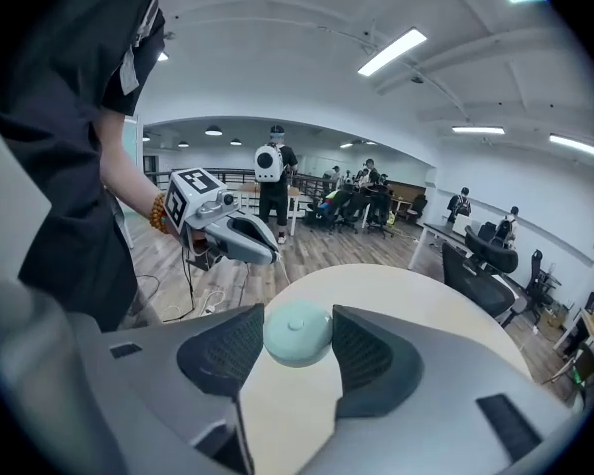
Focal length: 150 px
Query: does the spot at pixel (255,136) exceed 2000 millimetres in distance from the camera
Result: yep
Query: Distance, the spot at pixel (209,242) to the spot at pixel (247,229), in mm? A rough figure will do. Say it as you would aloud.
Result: sixty-four millimetres
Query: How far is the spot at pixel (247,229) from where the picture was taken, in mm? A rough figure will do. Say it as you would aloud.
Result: two hundred forty-six millimetres
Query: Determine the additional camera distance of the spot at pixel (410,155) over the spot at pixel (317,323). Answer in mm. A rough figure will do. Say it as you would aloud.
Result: three thousand one hundred fifty millimetres
